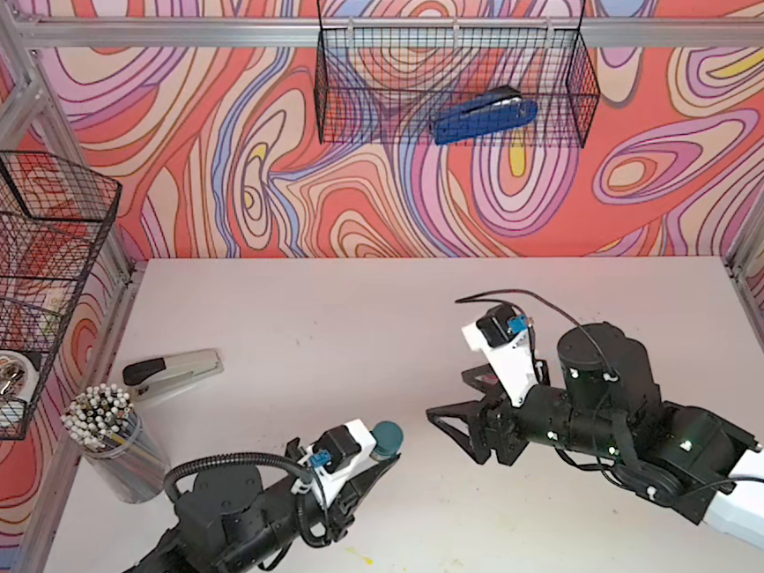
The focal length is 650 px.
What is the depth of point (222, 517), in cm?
52.4
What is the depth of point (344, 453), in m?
0.56
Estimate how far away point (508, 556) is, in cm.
88.3
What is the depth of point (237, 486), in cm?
54.6
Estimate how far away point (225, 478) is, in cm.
54.8
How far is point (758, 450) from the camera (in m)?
0.51
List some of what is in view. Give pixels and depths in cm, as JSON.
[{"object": "grey stapler", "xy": [186, 368], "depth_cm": 104.9}]
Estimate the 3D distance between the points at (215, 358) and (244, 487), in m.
0.55
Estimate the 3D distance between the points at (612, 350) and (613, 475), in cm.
10.4
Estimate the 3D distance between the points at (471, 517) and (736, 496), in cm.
48.0
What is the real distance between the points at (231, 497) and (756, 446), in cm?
42.7
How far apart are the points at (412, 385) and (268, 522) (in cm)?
38.4
